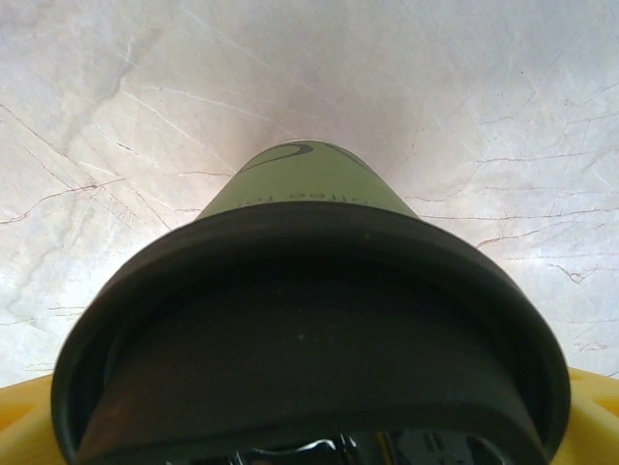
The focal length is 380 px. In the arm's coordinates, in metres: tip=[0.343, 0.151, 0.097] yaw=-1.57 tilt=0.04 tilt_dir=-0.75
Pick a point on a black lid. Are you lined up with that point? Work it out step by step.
Black lid: at (309, 358)
Going straight down, the gripper lands at: (304, 232)
Offset right in the picture ≈ -0.001 m
Offset up in the picture ≈ 0.037 m, ignoring height (the point only appears below the landing spot because of the viewpoint)
Picture right, in the arm's axes = (cos(yaw), sin(yaw)) = (cos(-1.57), sin(-1.57)) = (0.001, -1.000)
Picture up, in the arm's axes = (-sin(yaw), cos(yaw)) = (1.000, 0.001)
Move = offset right × picture right + offset up × picture up = -0.001 × (0.001, -1.000) + 0.037 × (1.000, 0.001) = (0.037, 0.001) m
Goal = tip + move = (0.343, 0.151) + (0.037, 0.001) = (0.380, 0.152) m
Length of the move = √(0.037² + 0.001²) = 0.037 m
Lined up (within 0.02 m)? 0.037 ≥ 0.02, so no
